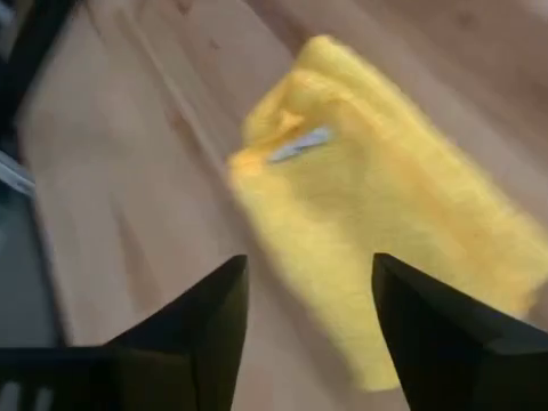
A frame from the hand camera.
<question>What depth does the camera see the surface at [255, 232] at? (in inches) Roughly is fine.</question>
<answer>That's 9 in.</answer>
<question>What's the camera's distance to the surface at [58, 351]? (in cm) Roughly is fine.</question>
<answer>4 cm or so.</answer>
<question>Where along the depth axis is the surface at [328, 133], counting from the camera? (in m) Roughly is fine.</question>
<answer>It's about 0.19 m away.</answer>
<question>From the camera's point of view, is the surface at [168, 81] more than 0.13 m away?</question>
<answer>Yes.</answer>
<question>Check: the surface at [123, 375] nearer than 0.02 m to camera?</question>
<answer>No.</answer>
